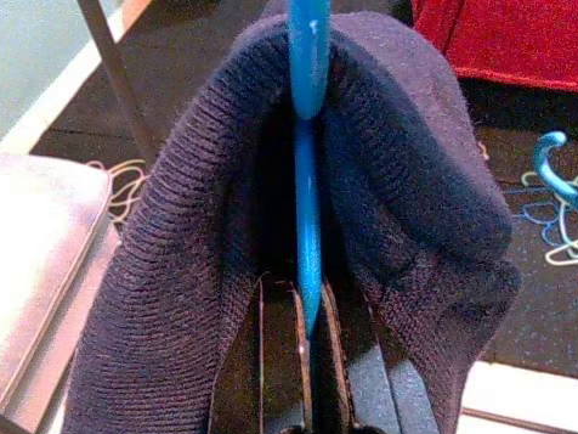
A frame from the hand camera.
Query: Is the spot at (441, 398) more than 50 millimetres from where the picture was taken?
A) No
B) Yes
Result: B) Yes
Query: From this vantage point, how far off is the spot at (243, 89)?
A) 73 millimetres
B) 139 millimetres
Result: A) 73 millimetres
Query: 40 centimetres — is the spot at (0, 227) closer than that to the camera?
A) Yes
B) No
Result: B) No
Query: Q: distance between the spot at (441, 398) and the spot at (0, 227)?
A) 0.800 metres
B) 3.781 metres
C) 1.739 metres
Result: A) 0.800 metres
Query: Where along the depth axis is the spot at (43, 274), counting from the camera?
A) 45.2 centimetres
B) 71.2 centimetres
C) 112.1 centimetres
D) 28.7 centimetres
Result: B) 71.2 centimetres
